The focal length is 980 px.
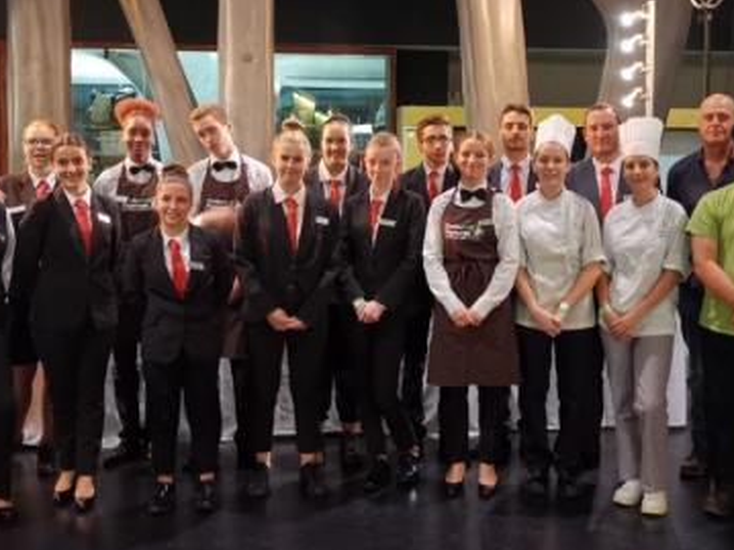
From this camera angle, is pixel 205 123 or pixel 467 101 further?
pixel 467 101

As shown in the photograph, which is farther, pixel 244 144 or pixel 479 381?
pixel 244 144

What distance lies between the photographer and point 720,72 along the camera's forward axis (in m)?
9.83

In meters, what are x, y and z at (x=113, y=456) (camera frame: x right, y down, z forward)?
(-1.12, 0.80, 4.41)

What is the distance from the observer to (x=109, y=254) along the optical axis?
12.5 ft

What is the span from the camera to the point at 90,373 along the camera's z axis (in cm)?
378

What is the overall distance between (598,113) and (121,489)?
8.31 ft

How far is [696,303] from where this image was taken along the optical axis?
3.99 m

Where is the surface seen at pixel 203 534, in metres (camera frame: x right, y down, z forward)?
(-0.59, 0.93, 3.63)

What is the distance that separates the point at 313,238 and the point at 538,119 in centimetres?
541

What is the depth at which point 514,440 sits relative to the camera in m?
4.68

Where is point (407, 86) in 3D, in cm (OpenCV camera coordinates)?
(40, -184, 942)

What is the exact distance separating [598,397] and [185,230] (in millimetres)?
1773

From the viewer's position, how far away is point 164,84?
6.51m

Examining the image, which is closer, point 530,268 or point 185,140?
point 530,268

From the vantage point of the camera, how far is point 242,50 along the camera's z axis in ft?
20.6

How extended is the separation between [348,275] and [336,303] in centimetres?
13

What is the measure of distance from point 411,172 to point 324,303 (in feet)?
3.12

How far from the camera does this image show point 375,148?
394 cm

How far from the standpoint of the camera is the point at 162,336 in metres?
3.74

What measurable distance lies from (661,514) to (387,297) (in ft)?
4.36
